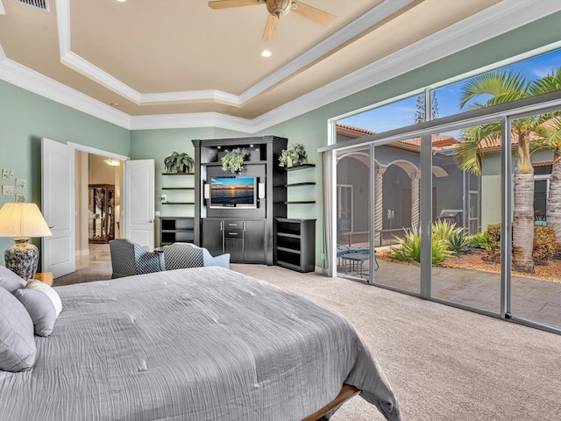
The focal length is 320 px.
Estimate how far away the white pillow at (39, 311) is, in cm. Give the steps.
Edges: (26, 282), (52, 332)
Actual span ≈ 26.3 cm
Apparent span = √((52 − 26)² + (332 − 282)²) = 56 px
Distance from the camera = focal length × actual span ÷ apparent span = 320 × 26.3 ÷ 56 = 150.3 cm
